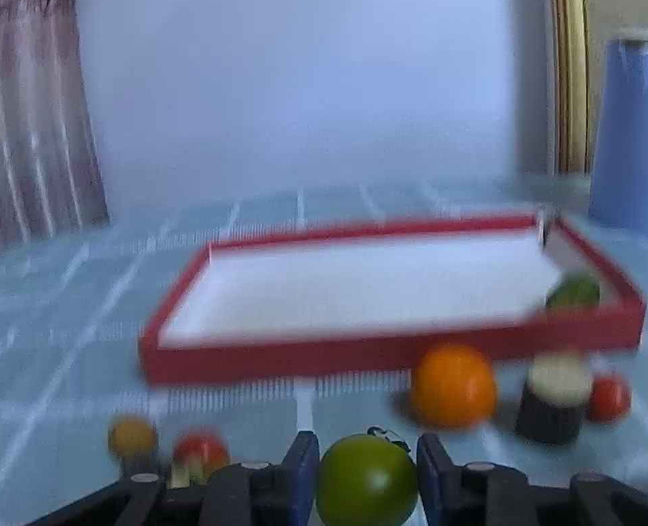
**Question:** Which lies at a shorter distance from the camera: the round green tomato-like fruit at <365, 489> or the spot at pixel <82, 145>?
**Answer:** round green tomato-like fruit at <365, 489>

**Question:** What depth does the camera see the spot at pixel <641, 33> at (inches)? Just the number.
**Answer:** 16.7

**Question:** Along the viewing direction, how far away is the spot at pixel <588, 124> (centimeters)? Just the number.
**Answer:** 94.9

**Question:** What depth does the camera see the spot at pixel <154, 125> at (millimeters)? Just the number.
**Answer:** 1273

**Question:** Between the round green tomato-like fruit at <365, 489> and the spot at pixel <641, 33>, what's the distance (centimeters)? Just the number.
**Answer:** 54.2

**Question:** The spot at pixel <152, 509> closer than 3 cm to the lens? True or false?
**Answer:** false

